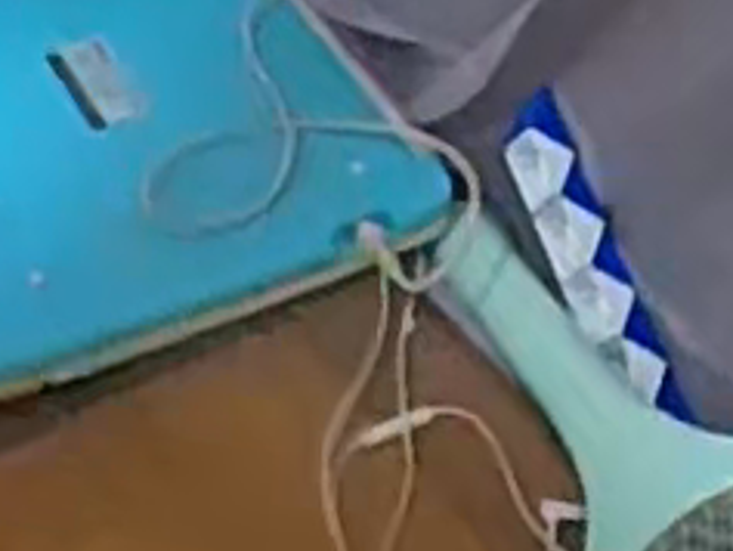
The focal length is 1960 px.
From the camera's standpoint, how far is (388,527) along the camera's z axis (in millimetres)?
784

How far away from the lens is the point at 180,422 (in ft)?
2.66

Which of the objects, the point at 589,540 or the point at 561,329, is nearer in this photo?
the point at 589,540

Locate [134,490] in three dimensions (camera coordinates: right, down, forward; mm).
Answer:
(-93, 87, 783)

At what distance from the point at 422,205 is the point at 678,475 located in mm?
175

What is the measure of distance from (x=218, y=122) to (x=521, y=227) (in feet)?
0.49

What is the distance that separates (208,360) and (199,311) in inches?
1.05

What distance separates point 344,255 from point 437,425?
9.6 cm

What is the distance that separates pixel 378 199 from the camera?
88.5 centimetres

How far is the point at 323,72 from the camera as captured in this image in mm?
933

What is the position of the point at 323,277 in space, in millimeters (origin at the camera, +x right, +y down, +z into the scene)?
(-19, 1, 864)

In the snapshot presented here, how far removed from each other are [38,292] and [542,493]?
23.3 centimetres

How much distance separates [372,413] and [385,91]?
180 mm

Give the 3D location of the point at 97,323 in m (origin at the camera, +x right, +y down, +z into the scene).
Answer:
(-0.116, 0.021, 0.842)

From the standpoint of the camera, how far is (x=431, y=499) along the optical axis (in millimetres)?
792

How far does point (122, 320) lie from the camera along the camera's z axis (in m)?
0.84

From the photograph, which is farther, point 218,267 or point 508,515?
point 218,267

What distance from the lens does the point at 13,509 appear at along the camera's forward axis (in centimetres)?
76.9

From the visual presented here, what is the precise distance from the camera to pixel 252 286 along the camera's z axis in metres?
0.86

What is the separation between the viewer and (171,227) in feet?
2.87

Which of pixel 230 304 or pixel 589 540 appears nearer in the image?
pixel 589 540
